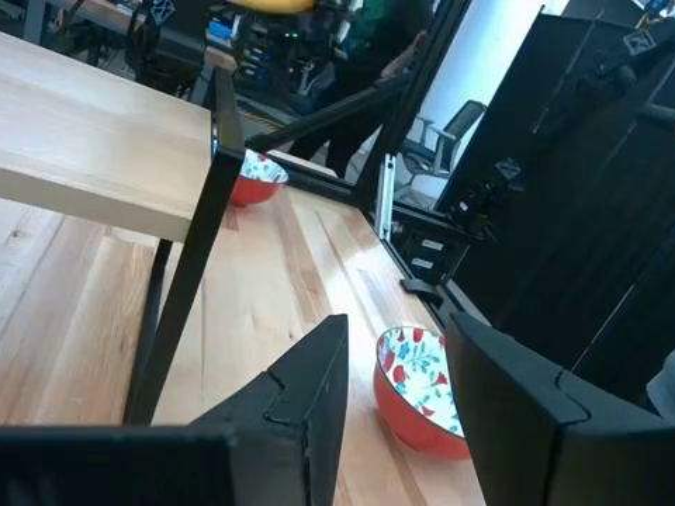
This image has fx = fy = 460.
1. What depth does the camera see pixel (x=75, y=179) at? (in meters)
0.17 m
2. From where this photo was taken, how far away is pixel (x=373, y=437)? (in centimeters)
33 cm
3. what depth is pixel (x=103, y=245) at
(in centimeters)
40 cm
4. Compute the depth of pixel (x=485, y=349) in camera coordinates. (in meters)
0.08 m
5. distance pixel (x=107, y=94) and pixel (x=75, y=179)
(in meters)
0.13 m
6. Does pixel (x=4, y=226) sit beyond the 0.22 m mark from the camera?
yes
